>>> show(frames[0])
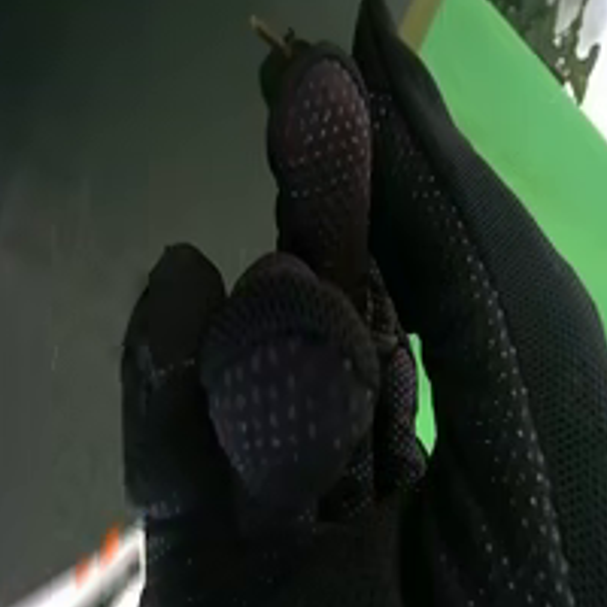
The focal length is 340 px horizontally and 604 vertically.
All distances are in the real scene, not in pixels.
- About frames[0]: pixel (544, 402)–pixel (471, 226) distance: 0.8 in.
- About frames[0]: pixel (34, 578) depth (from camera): 6.8 in.
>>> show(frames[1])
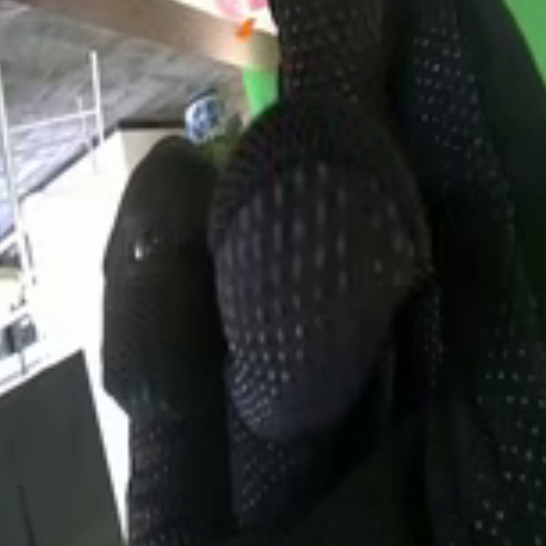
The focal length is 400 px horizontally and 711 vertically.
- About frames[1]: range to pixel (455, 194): 2.5 in.
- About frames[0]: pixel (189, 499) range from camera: 2.8 in.
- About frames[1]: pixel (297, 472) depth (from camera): 2.6 in.
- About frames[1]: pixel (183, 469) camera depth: 3.0 in.
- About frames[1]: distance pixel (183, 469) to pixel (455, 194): 2.1 in.
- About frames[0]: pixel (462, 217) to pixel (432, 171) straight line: 0.3 in.
